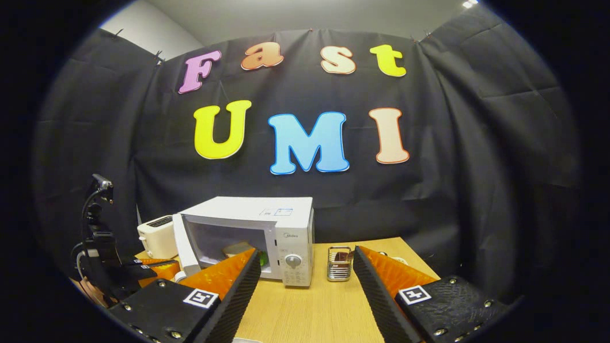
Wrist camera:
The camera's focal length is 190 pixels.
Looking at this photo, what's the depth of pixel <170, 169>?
It's about 0.798 m away.
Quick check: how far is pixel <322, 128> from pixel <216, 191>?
Just about 0.595 m.
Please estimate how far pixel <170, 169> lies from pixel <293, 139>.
Just about 0.679 m.
